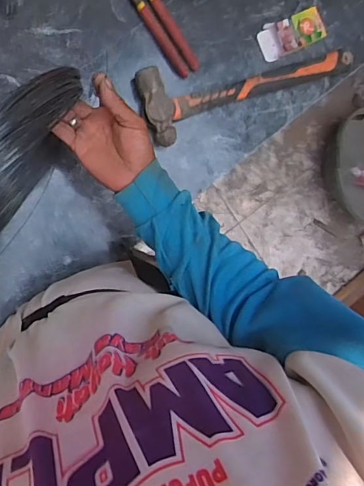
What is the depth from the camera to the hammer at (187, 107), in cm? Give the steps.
Edges: (151, 136), (351, 52)
Actual size parallel to the image plane ≈ 35.0 cm
Size in the image = sqrt((351 - 151)^2 + (136 - 52)^2) = 217 px
Focal length ≈ 430 px
Depth = focal length * actual size / size in the image = 430 * 35.0 / 217 = 69.4 cm
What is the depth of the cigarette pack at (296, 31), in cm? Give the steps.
Edges: (258, 47), (323, 20)
Actual size parallel to the image plane ≈ 11.6 cm
Size in the image = sqrt((323 - 258)^2 + (47 - 20)^2) = 70 px
Depth = focal length * actual size / size in the image = 430 * 11.6 / 70 = 71.3 cm
